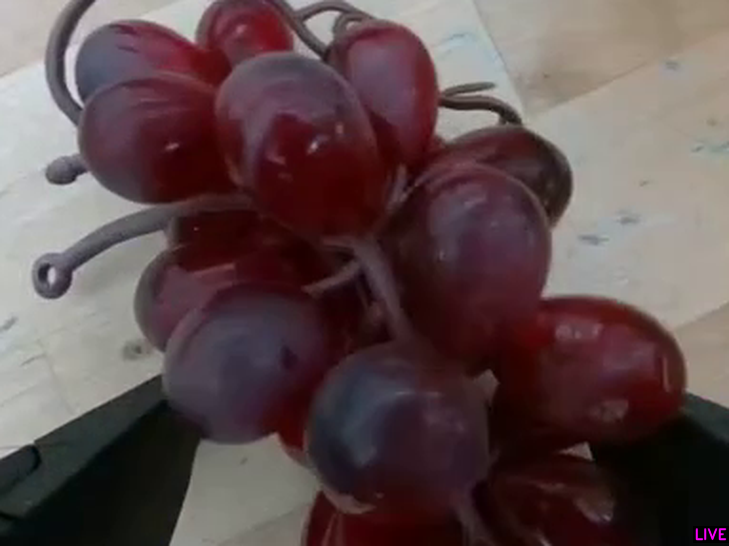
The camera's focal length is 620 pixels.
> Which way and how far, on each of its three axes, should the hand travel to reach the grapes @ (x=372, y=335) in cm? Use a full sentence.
The fingertips will meet the grapes @ (x=372, y=335) after a gripper-frame move of 0.5 cm left, 2.4 cm up and 3.1 cm back.
